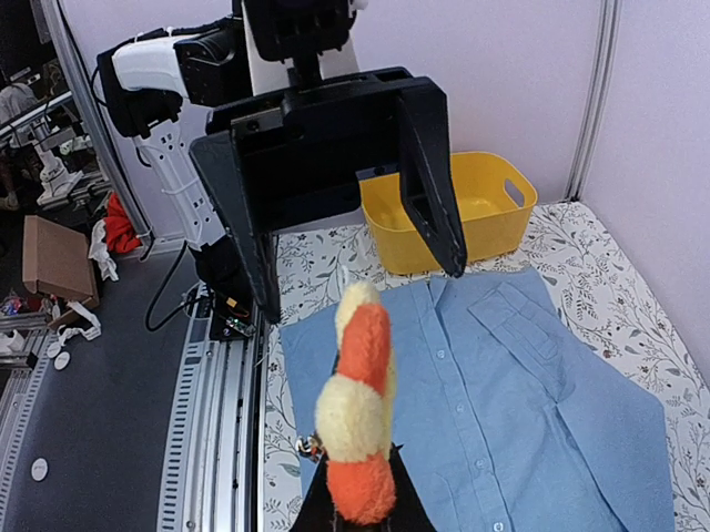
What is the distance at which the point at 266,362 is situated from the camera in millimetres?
556

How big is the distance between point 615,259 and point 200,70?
2.488 feet

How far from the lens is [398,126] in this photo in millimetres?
165

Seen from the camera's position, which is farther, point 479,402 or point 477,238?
point 477,238

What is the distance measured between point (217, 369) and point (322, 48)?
528 millimetres

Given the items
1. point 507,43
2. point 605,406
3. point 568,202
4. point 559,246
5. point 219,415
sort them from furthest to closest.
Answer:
point 568,202 → point 559,246 → point 507,43 → point 219,415 → point 605,406

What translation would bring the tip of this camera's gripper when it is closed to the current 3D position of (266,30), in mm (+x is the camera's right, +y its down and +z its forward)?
(-33, -135, 20)

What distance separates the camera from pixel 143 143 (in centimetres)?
42.0

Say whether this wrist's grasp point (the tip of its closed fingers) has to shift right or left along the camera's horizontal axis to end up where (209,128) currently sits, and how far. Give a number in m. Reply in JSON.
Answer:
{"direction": "left", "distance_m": 0.067}

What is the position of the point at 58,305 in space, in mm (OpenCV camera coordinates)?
(-635, 86, 629)

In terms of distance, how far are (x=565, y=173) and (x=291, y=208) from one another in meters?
0.83

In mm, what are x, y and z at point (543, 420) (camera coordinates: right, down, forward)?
(250, 209, 437)

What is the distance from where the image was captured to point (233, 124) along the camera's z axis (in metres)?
0.16

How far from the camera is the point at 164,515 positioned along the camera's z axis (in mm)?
383

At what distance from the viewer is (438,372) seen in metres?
0.51

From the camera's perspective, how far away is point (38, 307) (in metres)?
0.67

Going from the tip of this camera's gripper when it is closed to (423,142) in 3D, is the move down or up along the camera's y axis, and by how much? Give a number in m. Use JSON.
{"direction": "up", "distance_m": 0.101}

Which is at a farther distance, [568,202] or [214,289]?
[568,202]

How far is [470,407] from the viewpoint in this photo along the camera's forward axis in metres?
0.47

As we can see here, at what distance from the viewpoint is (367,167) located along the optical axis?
0.621ft

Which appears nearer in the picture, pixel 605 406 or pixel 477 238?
pixel 605 406

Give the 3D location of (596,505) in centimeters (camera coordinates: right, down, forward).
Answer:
(29.5, 29.7, 33.5)

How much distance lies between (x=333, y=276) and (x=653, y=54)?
727 mm

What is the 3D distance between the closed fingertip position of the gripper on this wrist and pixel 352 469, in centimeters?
3.9

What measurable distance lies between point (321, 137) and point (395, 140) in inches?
1.73

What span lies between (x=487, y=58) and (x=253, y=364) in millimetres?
673

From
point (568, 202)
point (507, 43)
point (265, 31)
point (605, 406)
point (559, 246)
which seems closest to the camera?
point (265, 31)
